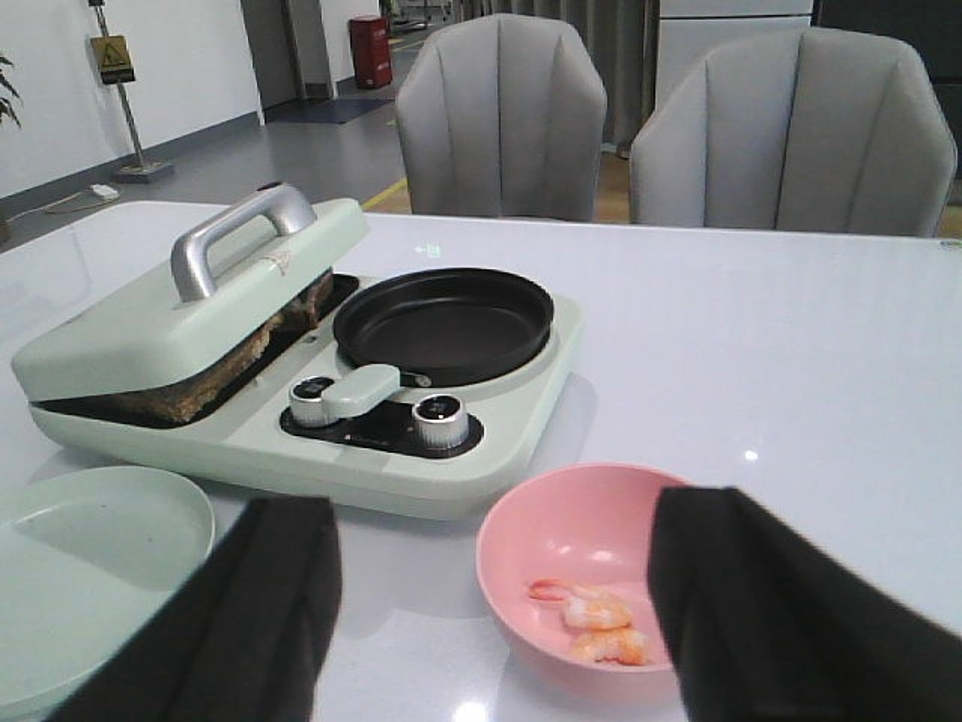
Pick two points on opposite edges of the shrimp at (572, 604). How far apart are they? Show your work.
Physical size ~ 5.2 cm
Opposite edges: (530, 596), (630, 616)
Apparent size = sqrt((630 - 530)**2 + (616 - 596)**2) = 102 px
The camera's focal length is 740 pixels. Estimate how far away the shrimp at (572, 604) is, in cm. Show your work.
Distance = focal length * physical size / apparent size = 740 * 5.2 / 102 = 37.7 cm
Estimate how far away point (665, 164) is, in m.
1.24
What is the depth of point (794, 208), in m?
1.25
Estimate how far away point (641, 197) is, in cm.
124.8
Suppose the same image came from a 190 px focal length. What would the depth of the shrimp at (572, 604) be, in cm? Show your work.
Distance = focal length * physical size / apparent size = 190 * 5.2 / 102 = 9.7 cm
